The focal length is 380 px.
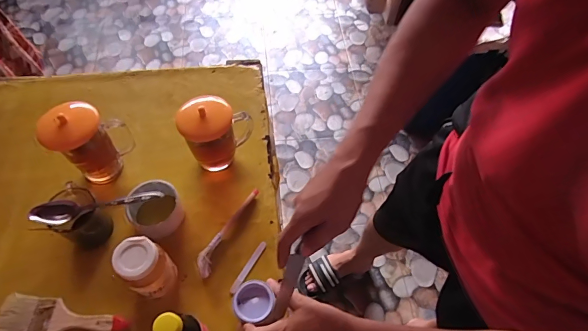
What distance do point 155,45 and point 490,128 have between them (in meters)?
1.776

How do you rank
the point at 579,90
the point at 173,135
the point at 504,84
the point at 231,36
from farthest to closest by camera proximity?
1. the point at 231,36
2. the point at 173,135
3. the point at 504,84
4. the point at 579,90

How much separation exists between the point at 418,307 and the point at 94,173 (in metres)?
1.063

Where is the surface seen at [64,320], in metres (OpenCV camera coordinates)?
(-0.320, 0.216, 0.525)

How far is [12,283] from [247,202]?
14.53 inches

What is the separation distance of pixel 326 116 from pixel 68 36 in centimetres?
131.0

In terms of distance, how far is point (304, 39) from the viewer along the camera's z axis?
6.189 ft

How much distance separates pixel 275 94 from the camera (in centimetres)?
169.8

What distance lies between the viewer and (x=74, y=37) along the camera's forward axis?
1814 mm

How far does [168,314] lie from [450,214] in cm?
39.6

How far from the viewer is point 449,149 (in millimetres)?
587

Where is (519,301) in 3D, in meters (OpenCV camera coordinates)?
(0.255, 0.154, 0.427)

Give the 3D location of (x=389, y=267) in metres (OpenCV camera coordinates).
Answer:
(0.332, 0.353, 1.311)

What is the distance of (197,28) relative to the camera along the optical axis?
1.905m

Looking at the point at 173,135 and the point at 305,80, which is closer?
the point at 173,135

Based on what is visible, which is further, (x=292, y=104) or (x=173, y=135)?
(x=292, y=104)

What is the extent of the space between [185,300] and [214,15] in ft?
5.651

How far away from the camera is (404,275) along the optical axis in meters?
1.298

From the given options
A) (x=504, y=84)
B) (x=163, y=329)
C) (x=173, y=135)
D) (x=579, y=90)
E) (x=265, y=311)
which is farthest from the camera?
(x=173, y=135)

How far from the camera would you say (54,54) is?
1757mm

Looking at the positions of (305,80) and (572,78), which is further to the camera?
(305,80)

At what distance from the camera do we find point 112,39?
71.13 inches

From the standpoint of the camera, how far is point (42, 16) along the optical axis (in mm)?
1927
